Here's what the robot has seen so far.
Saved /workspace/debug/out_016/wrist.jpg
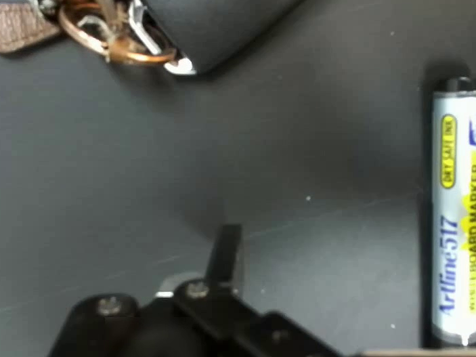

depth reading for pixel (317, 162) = 17.4 centimetres.
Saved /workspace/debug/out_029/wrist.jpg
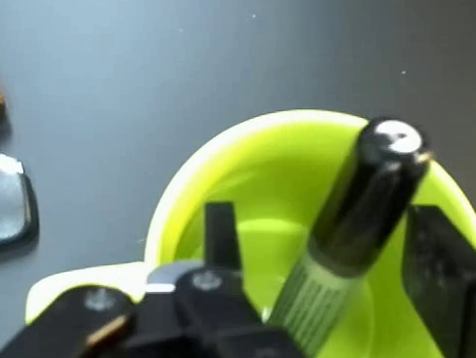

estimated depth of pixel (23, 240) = 25.9 centimetres.
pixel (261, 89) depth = 29.7 centimetres.
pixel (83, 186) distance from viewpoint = 27.6 centimetres.
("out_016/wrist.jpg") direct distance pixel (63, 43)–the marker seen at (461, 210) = 14.1 centimetres.
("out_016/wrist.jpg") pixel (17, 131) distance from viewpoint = 17.1 centimetres.
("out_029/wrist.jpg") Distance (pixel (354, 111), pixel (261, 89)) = 4.0 centimetres.
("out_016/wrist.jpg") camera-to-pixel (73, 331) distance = 10.3 centimetres.
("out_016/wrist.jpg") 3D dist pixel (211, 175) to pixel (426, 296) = 9.4 centimetres.
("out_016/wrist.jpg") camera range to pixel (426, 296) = 18.4 centimetres.
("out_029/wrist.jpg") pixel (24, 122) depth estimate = 28.3 centimetres.
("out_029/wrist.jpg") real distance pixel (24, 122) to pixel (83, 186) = 3.7 centimetres.
